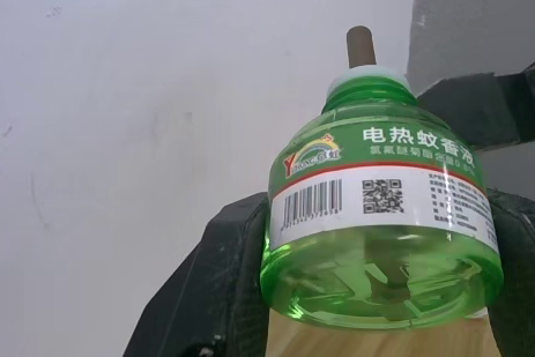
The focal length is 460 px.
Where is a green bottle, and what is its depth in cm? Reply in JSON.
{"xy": [383, 240], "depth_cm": 6.8}
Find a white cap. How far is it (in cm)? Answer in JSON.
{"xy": [366, 71], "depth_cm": 10.2}
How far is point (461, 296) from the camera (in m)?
0.081
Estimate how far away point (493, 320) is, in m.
0.083
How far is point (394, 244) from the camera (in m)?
0.068
